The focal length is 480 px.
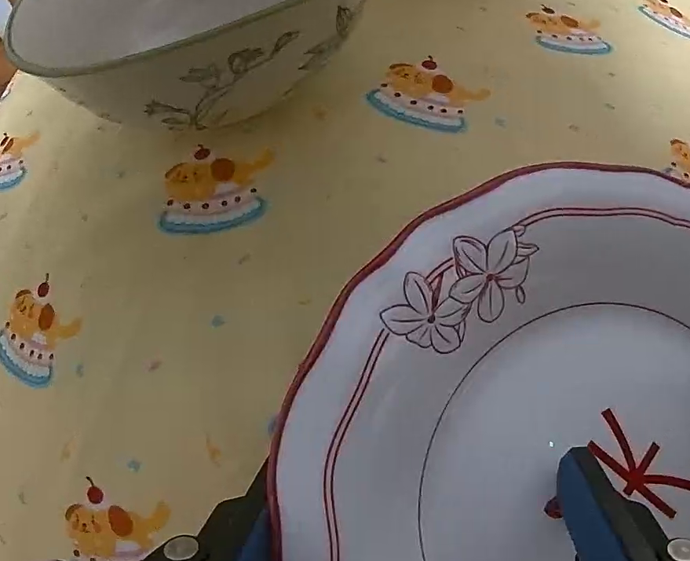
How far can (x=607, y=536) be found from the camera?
0.232ft

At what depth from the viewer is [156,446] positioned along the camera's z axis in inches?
5.01

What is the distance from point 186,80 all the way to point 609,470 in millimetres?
148

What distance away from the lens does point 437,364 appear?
0.363 feet

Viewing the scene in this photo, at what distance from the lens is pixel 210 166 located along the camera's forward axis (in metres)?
0.161

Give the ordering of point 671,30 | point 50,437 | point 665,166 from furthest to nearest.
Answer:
point 671,30, point 665,166, point 50,437

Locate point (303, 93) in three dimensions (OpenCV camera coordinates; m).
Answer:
(-0.017, -0.070, 0.171)

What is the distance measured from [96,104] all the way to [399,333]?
10.2 centimetres

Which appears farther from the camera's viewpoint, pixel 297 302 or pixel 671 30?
pixel 671 30

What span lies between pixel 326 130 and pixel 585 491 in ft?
0.449

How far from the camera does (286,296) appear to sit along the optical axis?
141 millimetres

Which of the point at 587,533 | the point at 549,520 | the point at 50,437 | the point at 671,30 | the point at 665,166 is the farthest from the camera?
the point at 671,30

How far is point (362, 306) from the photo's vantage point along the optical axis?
0.104 meters

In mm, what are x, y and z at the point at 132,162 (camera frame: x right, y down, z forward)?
(-81, -45, 165)

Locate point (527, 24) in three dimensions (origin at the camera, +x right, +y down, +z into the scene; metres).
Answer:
(0.075, -0.116, 0.182)

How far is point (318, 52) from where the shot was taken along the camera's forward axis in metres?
0.123

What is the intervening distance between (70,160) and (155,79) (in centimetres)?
9.4

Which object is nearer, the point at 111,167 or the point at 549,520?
the point at 549,520

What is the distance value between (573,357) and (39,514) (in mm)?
172

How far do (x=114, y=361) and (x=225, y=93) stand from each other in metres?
0.085

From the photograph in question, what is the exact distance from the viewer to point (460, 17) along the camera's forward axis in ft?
0.605

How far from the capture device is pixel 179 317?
0.463ft

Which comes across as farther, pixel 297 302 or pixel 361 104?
pixel 361 104
